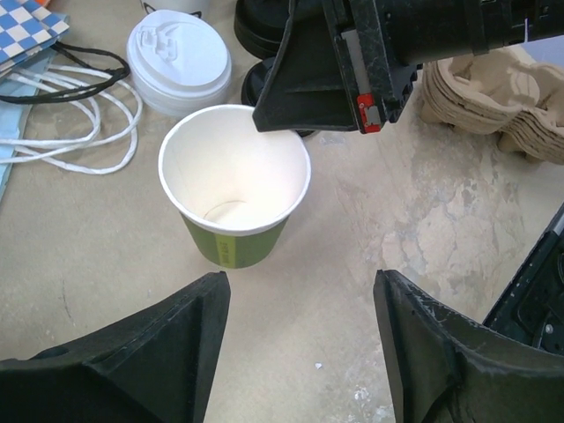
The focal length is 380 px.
Query: Tell me the distance between the point at [545, 335] and the point at [73, 317]. (Unit: centimeters) Round it.
Result: That's roughly 44 cm.
Query: Give me the depth of the point at [73, 317]. (Unit: centimeters) Round it.
Result: Roughly 30 cm.
Query: How far does the point at [115, 231] lie from the point of view of this shot in centimeters? Round it.
Result: Roughly 33 cm from the viewpoint.
Query: Depth of the point at [54, 199] from the viewer in centimeters? Round it.
Result: 33 cm or so.
Query: Range to the point at [189, 380] in centimeters? Round it.
Result: The point at [189, 380] sits about 11 cm away.
Query: Straight-line distance, the point at [115, 231] to the point at [403, 136] in centimeters? Round it.
Result: Approximately 31 cm.
Query: Checking: how far is the point at [403, 136] from my camera right now in centimeters? Round it.
Result: Roughly 42 cm from the viewpoint.
